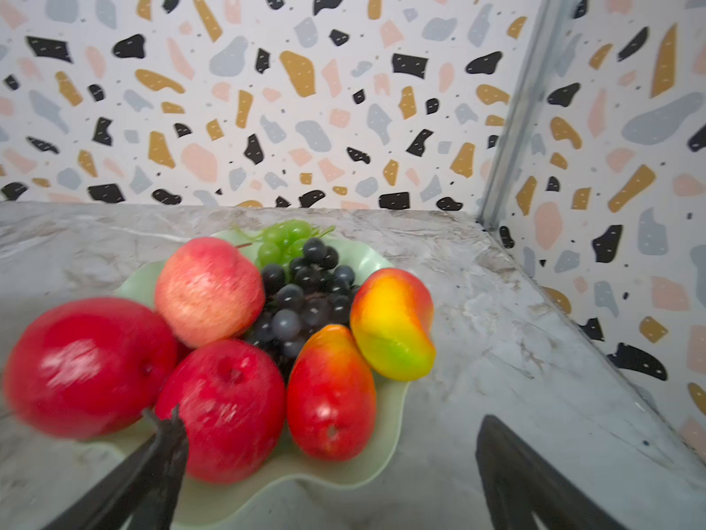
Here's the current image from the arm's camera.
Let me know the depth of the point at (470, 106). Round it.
I'd say 46 centimetres.
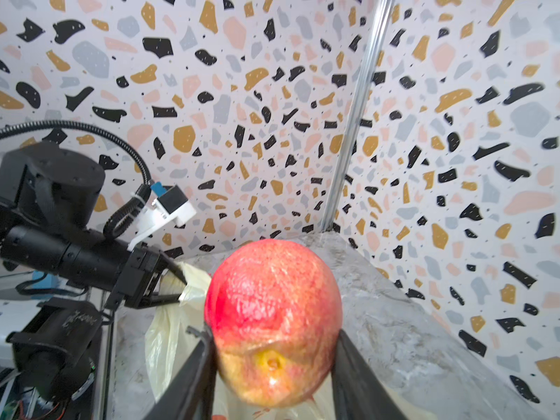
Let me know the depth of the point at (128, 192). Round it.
I'd say 58 centimetres.
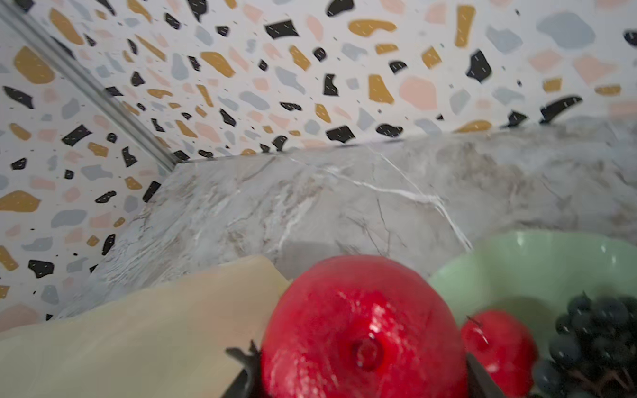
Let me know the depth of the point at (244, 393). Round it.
I'd say 7 centimetres.
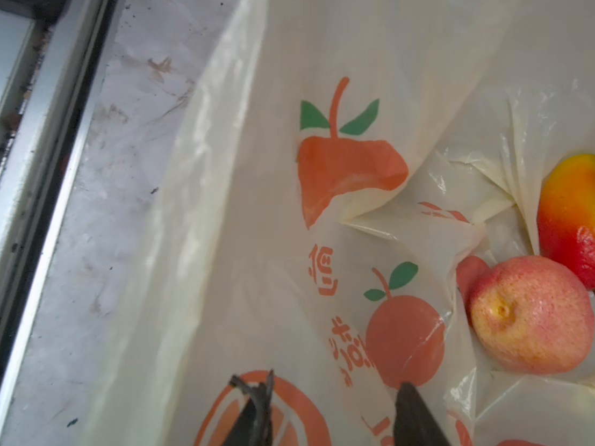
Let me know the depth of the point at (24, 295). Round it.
I'd say 17 centimetres.
